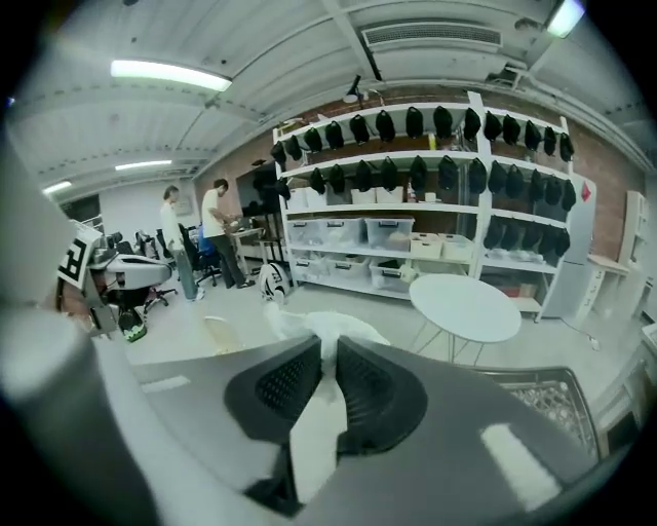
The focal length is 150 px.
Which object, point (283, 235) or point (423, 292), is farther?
point (283, 235)

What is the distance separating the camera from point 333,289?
6.476ft

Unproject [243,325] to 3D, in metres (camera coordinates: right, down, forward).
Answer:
(-0.888, 0.665, 1.410)

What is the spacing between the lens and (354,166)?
134.2cm

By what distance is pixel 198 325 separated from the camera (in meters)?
1.367

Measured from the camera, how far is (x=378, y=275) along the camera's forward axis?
1.426m

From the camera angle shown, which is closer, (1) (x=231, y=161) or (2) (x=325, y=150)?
(2) (x=325, y=150)

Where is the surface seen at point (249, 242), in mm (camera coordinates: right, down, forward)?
(-1793, -396, 3234)

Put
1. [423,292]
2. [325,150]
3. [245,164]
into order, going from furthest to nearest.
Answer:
1. [245,164]
2. [325,150]
3. [423,292]

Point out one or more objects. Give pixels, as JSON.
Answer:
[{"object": "crumpled white tissue", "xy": [332, 327]}]

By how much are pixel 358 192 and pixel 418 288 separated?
110.4 centimetres

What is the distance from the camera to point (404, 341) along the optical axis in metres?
1.107

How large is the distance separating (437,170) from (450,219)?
56.7cm

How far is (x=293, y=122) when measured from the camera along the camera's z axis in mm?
1324

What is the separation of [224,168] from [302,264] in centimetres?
336.5

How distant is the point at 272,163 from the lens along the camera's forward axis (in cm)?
180.7

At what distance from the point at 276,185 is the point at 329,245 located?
2.886 feet

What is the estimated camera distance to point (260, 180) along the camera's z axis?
2015 millimetres
